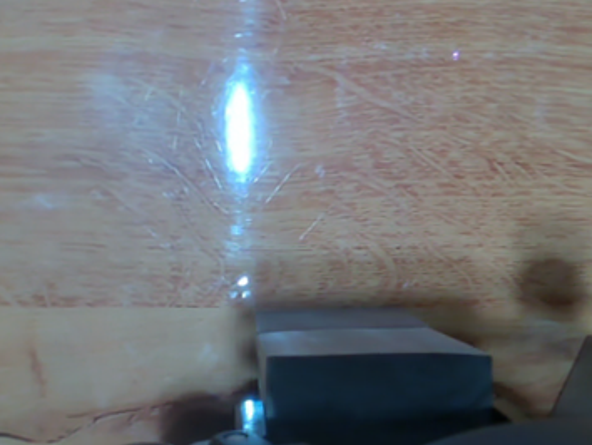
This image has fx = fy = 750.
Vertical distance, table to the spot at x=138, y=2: 0.0 cm
